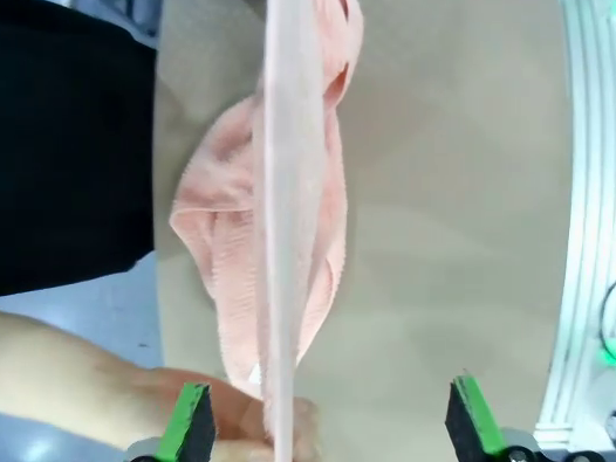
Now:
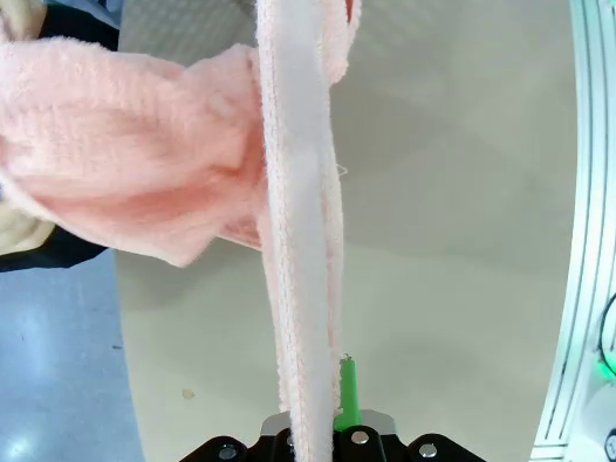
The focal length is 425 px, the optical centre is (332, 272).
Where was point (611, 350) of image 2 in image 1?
[612, 337]
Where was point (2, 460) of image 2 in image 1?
[25, 458]
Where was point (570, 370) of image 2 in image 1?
[573, 356]
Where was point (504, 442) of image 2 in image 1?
[509, 419]
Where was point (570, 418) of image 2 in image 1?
[575, 403]
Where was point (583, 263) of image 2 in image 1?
[583, 255]
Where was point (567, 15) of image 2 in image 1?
[558, 28]
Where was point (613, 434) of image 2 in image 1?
[613, 415]
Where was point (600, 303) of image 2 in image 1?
[599, 292]
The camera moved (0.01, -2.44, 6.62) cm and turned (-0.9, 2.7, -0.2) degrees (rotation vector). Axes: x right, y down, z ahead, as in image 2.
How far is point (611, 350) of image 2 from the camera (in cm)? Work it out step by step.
In image 1: (612, 337)
Lens distortion: too large to triangulate
Depth by eye ≈ 61.6 cm
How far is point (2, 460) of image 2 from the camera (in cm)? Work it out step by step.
In image 1: (25, 458)
Lens distortion: too large to triangulate
Depth by eye ≈ 196.6 cm
